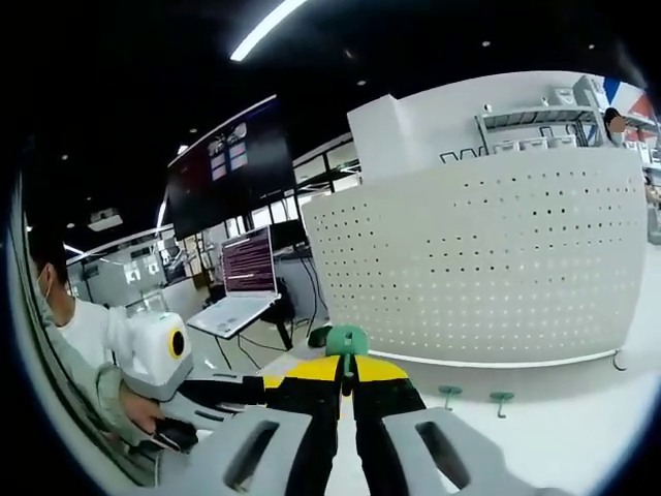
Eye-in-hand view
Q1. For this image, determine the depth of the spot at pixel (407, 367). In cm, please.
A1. From where the picture was taken, the spot at pixel (407, 367) is about 39.9 cm away.

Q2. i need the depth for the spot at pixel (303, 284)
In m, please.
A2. The camera is separated from the spot at pixel (303, 284) by 2.553 m.

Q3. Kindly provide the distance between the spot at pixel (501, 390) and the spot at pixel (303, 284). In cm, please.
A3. The direct distance between the spot at pixel (501, 390) and the spot at pixel (303, 284) works out to 243.0 cm.

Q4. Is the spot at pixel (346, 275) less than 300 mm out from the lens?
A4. No.

